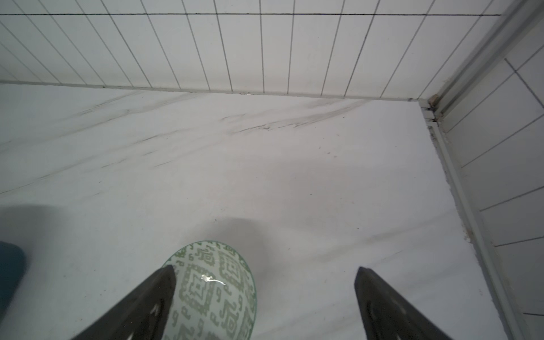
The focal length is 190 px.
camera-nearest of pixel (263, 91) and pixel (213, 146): Pixel (213, 146)
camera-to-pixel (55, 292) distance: 25.7 cm
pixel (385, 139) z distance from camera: 35.5 cm
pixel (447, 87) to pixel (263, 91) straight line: 37.7 cm
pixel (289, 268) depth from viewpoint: 25.9 cm
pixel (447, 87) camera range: 38.2 cm
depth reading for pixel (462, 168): 35.7 cm
